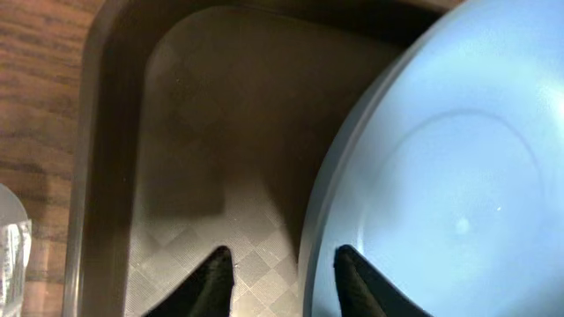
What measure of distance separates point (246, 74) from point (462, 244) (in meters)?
0.134

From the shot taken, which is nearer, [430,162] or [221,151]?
[221,151]

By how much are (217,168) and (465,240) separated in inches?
5.08

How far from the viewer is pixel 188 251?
111 mm

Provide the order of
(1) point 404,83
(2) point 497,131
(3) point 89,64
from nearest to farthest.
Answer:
1. (3) point 89,64
2. (1) point 404,83
3. (2) point 497,131

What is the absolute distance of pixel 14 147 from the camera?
0.305 feet

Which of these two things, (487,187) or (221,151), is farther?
(487,187)

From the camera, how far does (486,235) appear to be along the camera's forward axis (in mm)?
148

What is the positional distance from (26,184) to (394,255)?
148 mm

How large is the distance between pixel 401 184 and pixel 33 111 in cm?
14.3

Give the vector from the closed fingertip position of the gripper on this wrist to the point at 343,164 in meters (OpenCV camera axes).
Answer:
(0.024, -0.032, 0.016)

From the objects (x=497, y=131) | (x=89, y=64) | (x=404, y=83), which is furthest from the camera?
(x=497, y=131)

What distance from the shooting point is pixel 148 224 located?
0.106m

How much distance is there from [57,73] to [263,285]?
10.9 centimetres

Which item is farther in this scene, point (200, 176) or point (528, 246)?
point (528, 246)

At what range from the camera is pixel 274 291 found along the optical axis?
0.122 m

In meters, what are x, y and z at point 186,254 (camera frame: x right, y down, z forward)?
(-0.038, 0.037, 0.110)

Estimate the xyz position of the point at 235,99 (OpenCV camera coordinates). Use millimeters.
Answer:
(-19, -23, 110)

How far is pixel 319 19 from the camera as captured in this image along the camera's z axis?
4.50 inches

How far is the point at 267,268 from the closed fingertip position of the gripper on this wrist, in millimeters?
28

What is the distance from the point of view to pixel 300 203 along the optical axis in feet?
0.397

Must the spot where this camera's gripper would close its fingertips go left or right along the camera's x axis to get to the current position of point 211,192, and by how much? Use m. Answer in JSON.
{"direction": "left", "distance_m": 0.027}

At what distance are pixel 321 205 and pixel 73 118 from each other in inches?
3.63

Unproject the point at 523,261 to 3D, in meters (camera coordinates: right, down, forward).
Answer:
(0.133, 0.057, 0.157)

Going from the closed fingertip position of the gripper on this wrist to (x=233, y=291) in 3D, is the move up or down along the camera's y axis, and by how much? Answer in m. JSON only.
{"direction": "down", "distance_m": 0.021}

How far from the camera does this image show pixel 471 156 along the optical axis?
13.8 centimetres

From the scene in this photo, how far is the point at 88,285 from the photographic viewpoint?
0.322ft
